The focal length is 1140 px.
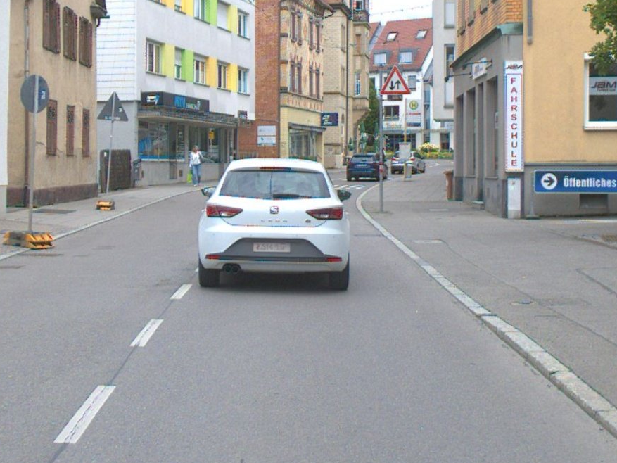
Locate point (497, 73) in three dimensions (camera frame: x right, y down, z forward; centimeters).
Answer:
(468, -372, 2797)

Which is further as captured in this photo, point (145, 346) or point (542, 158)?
point (542, 158)

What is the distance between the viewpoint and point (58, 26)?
31.5m

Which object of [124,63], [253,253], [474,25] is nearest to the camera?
[253,253]

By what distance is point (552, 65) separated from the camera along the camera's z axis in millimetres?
26702

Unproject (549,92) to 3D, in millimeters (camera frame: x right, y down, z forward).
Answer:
(5688, -3128, 26742)

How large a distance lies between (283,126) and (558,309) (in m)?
61.2

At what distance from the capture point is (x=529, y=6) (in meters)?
26.6

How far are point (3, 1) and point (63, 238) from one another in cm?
588

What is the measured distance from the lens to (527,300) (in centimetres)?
1208

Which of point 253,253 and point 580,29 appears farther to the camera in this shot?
point 580,29

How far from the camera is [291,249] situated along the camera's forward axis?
1208 cm

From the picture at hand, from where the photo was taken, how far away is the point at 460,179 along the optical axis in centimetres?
3635

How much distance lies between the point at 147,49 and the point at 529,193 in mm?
25805

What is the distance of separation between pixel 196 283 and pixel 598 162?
1545 centimetres

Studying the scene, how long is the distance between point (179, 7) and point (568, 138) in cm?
2965

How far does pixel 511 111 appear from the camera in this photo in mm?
26730

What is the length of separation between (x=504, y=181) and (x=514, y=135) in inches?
42.2

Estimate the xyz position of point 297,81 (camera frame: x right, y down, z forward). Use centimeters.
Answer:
(-74, -940, 7415)

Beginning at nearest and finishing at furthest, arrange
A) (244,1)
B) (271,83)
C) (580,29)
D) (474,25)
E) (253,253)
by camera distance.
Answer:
1. (253,253)
2. (580,29)
3. (474,25)
4. (244,1)
5. (271,83)

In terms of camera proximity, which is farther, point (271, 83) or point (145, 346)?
point (271, 83)

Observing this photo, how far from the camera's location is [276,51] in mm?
71753

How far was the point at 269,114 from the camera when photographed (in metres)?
72.1
